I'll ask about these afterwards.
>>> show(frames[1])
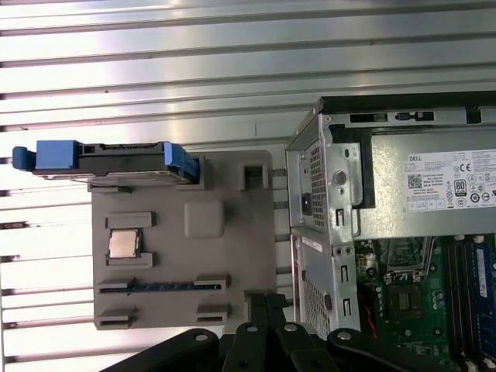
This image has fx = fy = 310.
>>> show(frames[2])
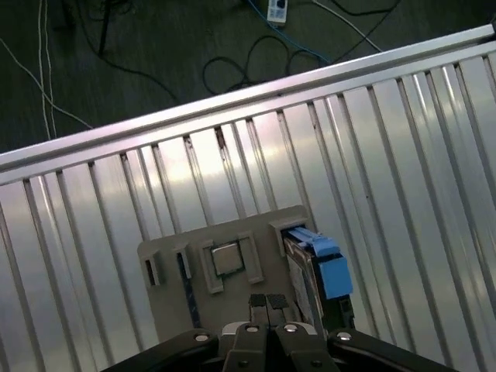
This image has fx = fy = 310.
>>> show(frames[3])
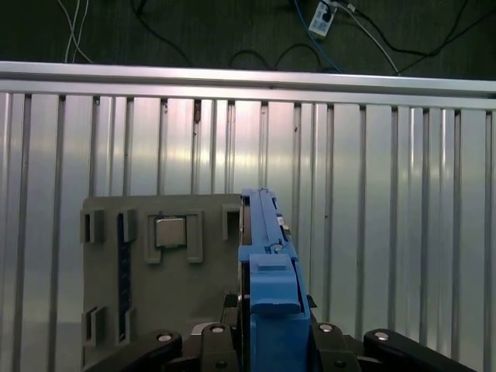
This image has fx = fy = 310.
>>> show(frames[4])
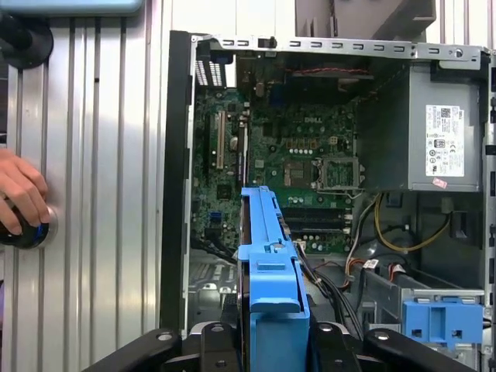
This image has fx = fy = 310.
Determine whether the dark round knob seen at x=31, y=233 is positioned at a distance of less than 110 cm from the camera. yep
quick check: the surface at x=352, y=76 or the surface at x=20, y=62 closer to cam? surface at x=352, y=76
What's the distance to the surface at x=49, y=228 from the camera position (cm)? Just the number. 46
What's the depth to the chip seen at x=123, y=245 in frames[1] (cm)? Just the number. 36
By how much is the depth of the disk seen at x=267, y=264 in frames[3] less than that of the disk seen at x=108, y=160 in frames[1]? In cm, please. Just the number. 10
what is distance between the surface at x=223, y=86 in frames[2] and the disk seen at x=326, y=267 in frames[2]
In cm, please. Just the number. 113
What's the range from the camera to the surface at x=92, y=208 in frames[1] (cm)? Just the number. 37
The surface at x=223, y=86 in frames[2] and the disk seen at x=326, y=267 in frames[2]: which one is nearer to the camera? disk seen at x=326, y=267 in frames[2]
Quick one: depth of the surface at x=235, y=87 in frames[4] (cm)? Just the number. 47
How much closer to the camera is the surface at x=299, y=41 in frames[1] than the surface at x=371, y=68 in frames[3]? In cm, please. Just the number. 86
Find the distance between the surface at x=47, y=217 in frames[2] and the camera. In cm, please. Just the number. 37
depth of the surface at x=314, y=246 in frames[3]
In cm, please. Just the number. 37
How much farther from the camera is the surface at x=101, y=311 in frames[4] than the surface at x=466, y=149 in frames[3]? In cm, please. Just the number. 10
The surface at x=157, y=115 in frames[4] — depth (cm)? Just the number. 49
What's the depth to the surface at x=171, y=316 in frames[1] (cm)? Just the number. 36
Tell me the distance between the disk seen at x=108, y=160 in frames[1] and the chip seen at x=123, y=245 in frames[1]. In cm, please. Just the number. 16
